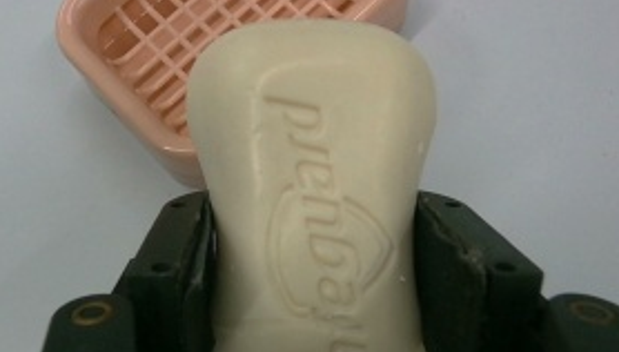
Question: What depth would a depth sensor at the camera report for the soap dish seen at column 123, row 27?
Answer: 18.2 centimeters

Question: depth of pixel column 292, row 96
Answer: 8.7 centimeters

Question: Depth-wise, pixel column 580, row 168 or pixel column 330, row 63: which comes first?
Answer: pixel column 330, row 63

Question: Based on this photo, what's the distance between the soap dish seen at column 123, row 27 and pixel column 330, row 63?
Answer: 12.5 centimeters

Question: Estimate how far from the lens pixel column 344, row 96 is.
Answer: 8.8 centimeters

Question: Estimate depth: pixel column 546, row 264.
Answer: 18.0 centimeters

